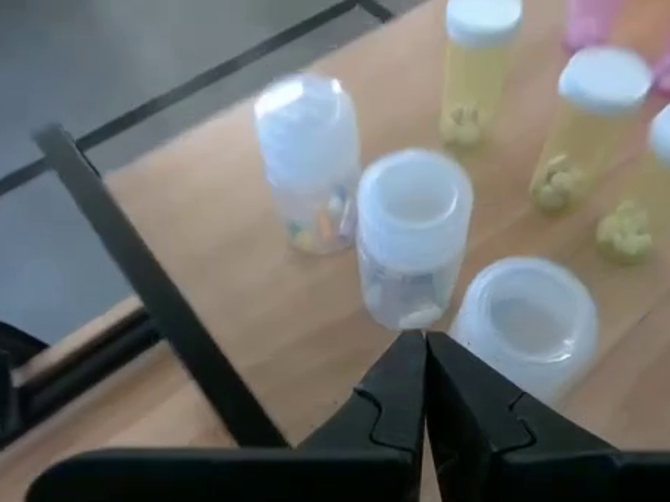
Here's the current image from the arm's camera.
1. Would the pale yellow bottle located at (603, 86) be right of centre in a horizontally flipped copy of this image?
No
2. Measuring x from the photo's centre, increasing to the right, is the pale yellow bottle located at (603, 86)'s horizontal error negative or positive?
Positive
